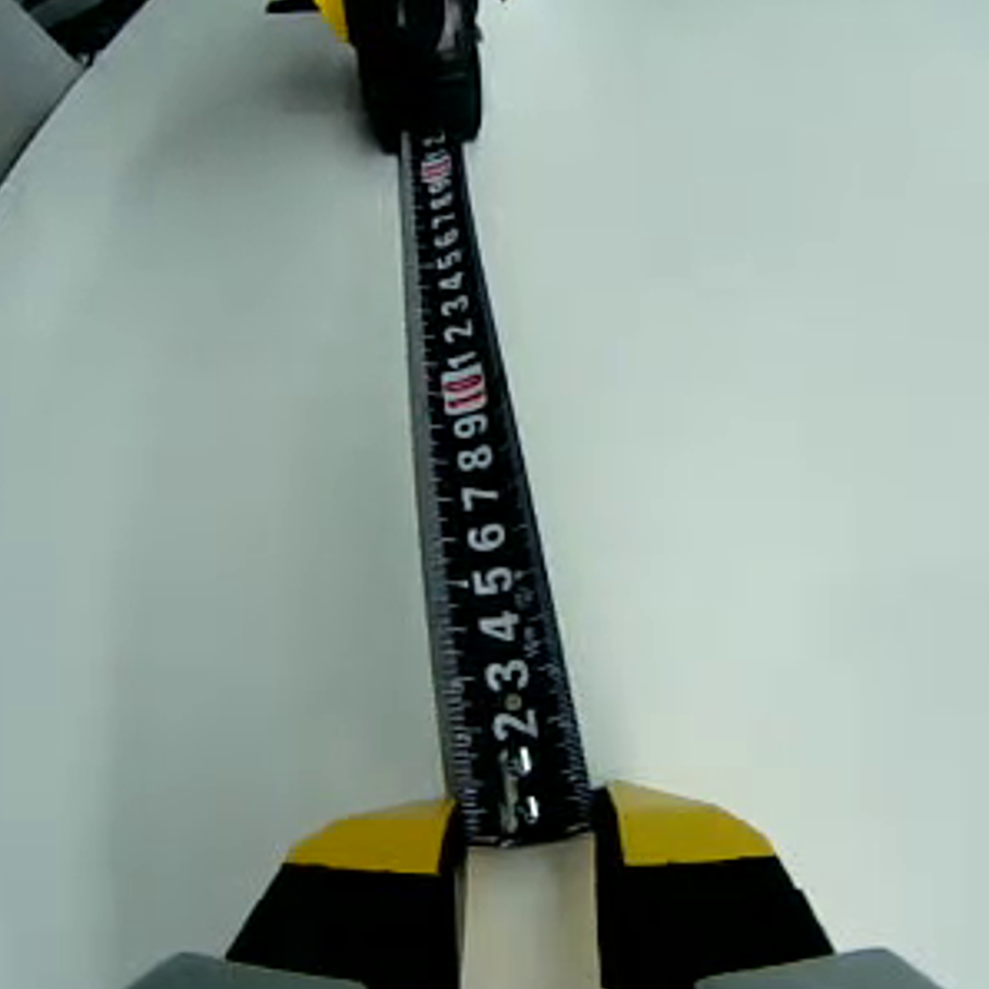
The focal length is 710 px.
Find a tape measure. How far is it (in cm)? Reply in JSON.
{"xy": [506, 715], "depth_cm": 11.9}
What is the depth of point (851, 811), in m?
0.119
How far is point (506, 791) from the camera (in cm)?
11.0
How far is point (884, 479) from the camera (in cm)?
15.8
